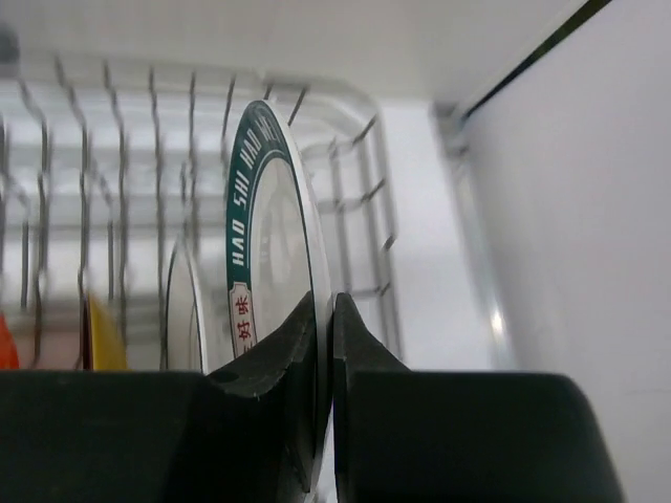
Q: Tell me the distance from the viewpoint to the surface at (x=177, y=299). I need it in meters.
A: About 0.349 meters.
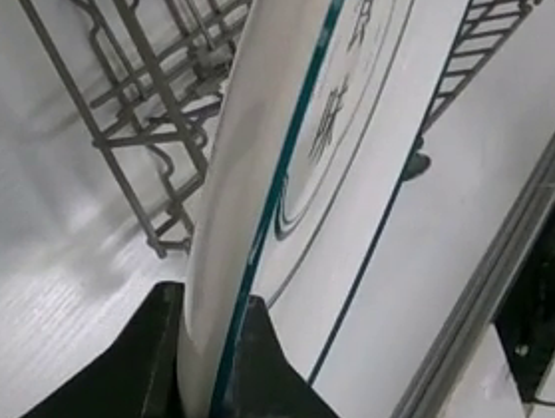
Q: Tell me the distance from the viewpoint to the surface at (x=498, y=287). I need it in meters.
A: About 0.694 meters.
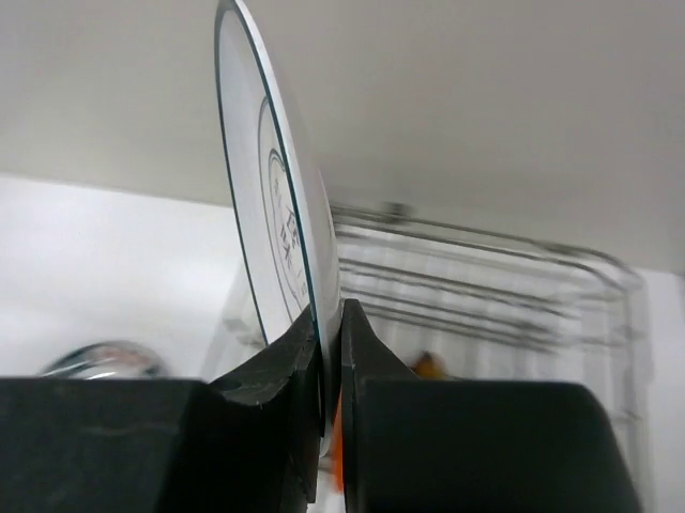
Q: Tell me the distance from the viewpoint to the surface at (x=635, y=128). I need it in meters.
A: About 0.386 meters.
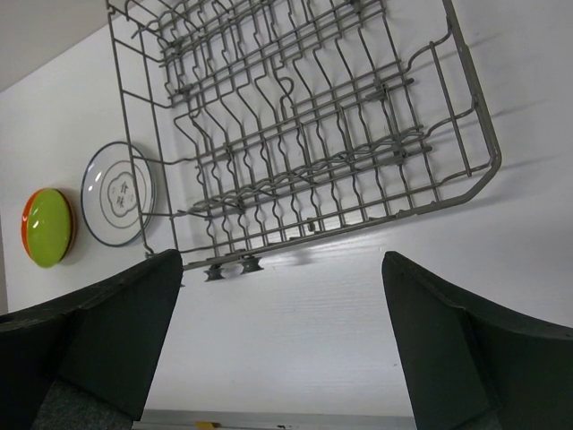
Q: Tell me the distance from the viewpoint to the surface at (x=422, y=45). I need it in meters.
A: About 0.413 meters.
